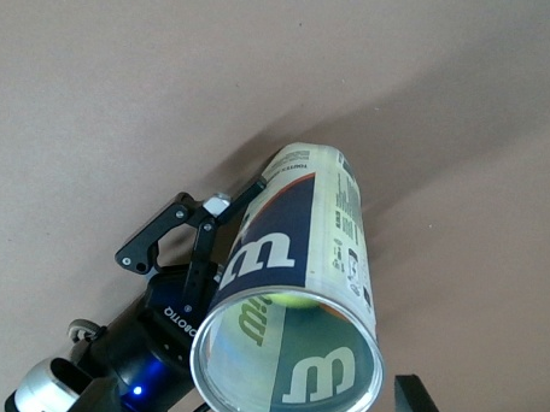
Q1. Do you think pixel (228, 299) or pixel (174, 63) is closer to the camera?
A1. pixel (228, 299)

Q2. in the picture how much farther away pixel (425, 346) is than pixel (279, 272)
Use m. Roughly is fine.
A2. roughly 0.23 metres

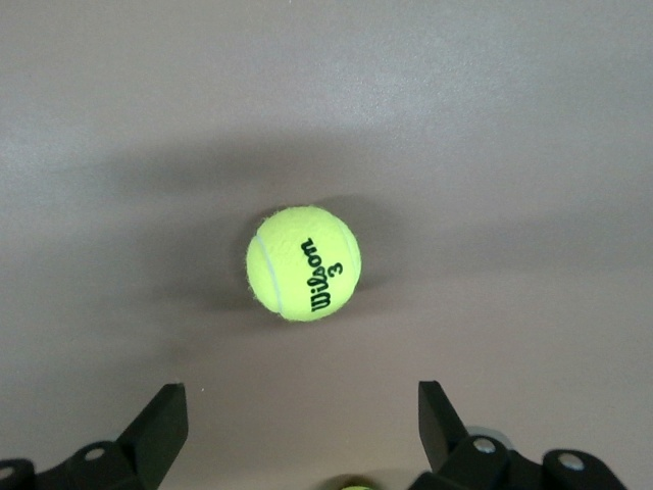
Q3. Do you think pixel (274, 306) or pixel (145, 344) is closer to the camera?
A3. pixel (274, 306)

